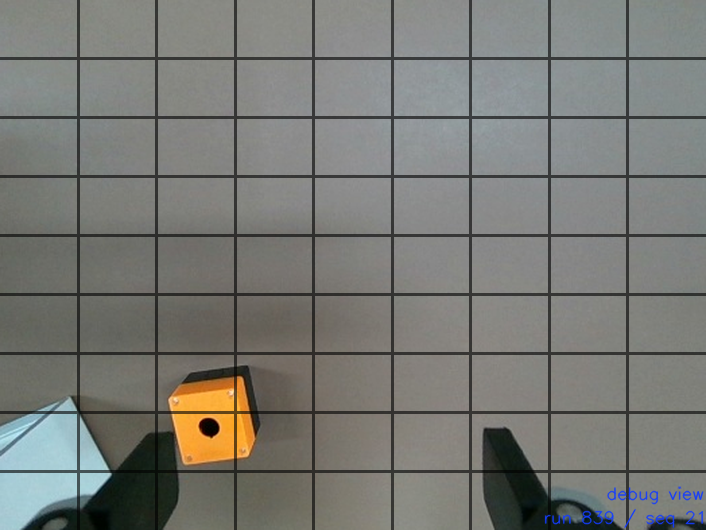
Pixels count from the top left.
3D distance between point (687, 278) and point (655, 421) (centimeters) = 17.1
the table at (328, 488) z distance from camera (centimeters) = 62.4
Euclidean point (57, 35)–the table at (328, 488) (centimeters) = 57.7
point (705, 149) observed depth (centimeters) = 53.3
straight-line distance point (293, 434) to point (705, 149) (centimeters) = 54.9
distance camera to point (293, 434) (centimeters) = 61.0
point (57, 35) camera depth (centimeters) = 52.9
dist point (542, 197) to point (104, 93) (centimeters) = 47.3
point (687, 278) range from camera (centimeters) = 56.2
